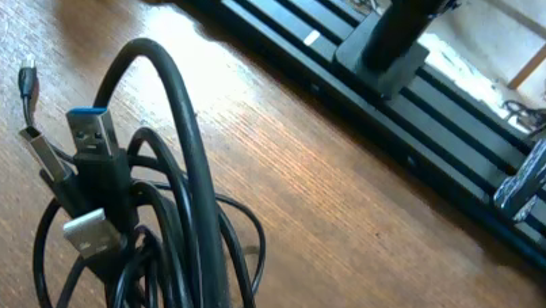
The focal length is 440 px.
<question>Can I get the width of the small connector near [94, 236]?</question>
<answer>Around 0.014 metres</answer>
